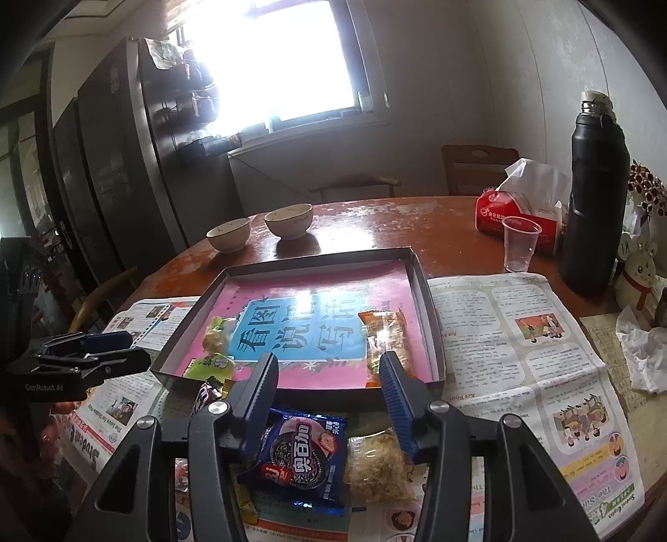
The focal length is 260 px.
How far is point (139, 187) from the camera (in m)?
0.75
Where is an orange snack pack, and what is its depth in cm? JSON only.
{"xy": [387, 337], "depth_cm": 22.5}
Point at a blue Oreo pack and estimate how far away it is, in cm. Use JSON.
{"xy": [301, 454], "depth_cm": 14.0}
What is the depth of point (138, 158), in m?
0.68
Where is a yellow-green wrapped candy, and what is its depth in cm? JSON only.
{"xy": [214, 334], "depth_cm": 26.7}
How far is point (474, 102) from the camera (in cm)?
91.9
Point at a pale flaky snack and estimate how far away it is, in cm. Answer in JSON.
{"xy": [375, 467], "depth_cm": 13.8}
